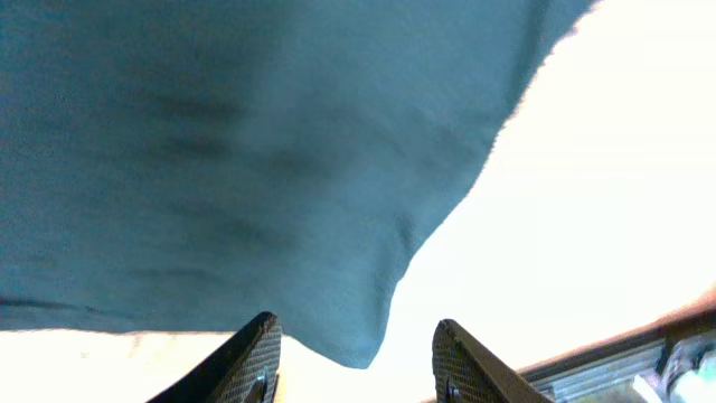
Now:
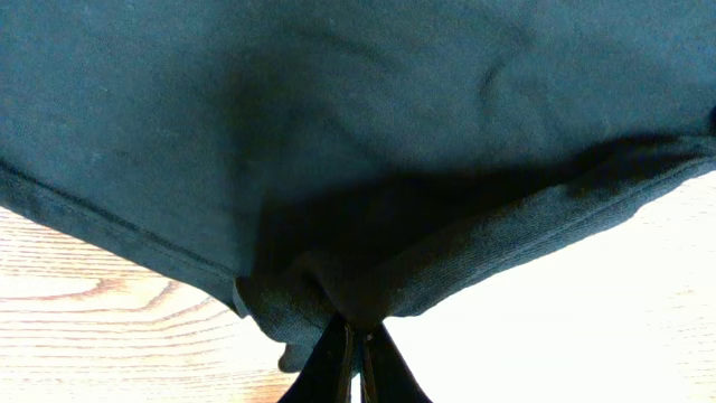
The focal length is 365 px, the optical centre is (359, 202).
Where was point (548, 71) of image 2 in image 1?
[357, 90]
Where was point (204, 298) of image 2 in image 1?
[166, 340]
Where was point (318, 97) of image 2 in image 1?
[180, 173]
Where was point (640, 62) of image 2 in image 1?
[430, 59]
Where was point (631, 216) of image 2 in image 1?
[477, 174]
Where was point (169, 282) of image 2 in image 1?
[133, 338]
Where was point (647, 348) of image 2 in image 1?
[540, 261]
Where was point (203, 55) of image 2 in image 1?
[71, 174]
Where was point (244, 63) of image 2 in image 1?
[107, 168]
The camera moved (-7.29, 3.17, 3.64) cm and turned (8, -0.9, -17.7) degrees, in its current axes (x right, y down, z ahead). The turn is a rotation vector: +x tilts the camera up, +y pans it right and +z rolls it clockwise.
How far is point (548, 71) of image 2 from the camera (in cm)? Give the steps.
In image 1: (357, 90)
Lens distortion: small
Corrected for the turn = (357, 90) rotated by (-8, 0.9, 17.7) degrees = (388, 148)
Disparity in x = 388 − 548 = -160 px
Pixels from centre = 388 − 359 = 29 px
Depth = (focal length × move right − pixels from centre × move ahead) ÷ disparity = (365 × (-7.29) − 29 × 3.64) ÷ (-160) = (-2660.85 − 105.56) ÷ (-160) = -2766.41 ÷ (-160) = 17.3 cm
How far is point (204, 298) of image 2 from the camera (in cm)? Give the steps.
In image 1: (166, 340)
Lens distortion: small
Corrected for the turn = (166, 340) rotated by (-8, 0.9, 17.7) degrees = (121, 330)
Disparity in x = 121 − 204 = -83 px
Pixels from centre = 121 − 359 = -238 px
Depth = (focal length × move right − pixels from centre × move ahead) ÷ disparity = (365 × (-7.29) − (-238) × 3.64) ÷ (-83) = (-2660.85 − (-866.32)) ÷ (-83) = -1794.53 ÷ (-83) = 21.6 cm
